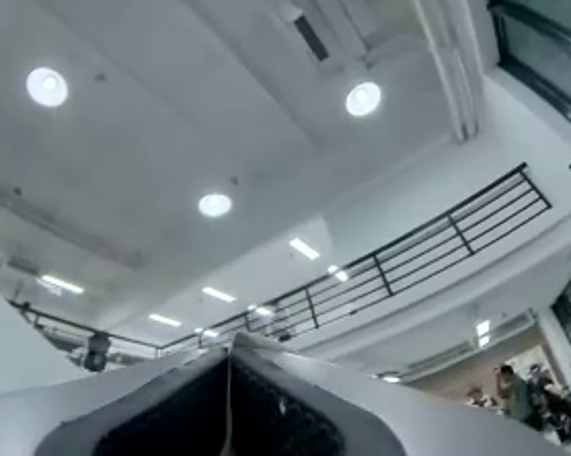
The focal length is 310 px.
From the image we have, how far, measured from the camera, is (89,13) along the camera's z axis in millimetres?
3050

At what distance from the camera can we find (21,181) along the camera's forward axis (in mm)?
4593

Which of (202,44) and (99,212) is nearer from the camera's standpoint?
(202,44)

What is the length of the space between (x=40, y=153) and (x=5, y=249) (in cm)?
332.8

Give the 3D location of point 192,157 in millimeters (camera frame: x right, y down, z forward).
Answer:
(-1673, -1281, 5310)

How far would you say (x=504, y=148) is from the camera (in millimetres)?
4235

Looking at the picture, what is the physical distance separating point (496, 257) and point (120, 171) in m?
6.042

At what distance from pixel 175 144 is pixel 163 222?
204.3cm

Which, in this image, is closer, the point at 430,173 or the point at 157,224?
the point at 430,173

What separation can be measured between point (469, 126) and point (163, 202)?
5694mm

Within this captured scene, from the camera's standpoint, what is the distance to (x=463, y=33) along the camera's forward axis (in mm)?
3250

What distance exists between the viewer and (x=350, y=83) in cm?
475.9

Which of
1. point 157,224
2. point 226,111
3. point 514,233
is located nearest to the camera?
point 514,233

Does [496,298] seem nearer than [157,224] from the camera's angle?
Yes

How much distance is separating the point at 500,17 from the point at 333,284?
4319 mm

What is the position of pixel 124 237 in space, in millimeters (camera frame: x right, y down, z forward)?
(-3629, 263, 6419)

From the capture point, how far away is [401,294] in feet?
13.543

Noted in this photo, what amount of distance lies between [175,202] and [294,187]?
2435 millimetres

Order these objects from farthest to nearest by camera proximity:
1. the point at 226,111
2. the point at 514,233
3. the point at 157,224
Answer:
the point at 157,224
the point at 226,111
the point at 514,233

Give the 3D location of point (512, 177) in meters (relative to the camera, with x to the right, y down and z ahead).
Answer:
(3.275, -0.646, 4.016)

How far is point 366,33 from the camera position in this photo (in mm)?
3555

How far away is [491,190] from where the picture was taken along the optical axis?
163.02 inches

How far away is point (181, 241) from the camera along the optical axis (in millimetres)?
6950
